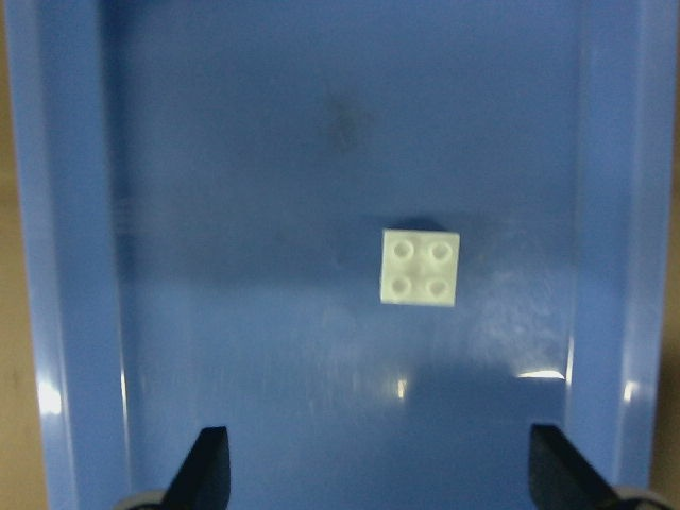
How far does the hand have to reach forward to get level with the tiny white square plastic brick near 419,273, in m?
0.07 meters in the pointing direction.

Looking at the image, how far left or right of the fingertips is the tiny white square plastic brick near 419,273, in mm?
Probably 23 millimeters to the right.

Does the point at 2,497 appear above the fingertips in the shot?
No.

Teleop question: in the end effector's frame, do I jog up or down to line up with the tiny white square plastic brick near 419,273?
Go up.

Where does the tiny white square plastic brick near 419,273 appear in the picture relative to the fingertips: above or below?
In the picture, the tiny white square plastic brick near 419,273 is above the fingertips.

